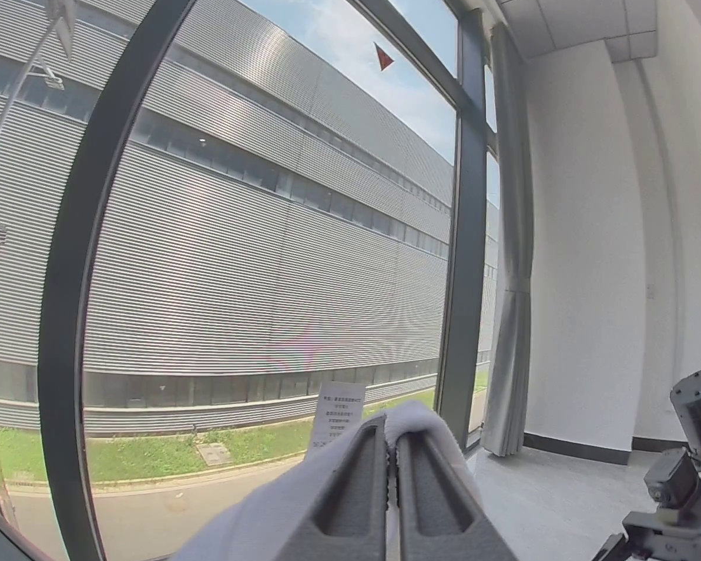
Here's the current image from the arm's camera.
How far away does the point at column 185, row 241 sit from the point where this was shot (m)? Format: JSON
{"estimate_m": 0.642}
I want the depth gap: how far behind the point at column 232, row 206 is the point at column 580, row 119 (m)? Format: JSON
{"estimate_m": 0.767}
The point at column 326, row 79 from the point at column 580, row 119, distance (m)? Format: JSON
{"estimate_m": 1.703}
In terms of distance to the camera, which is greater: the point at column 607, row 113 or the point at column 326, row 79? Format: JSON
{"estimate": "point at column 607, row 113"}
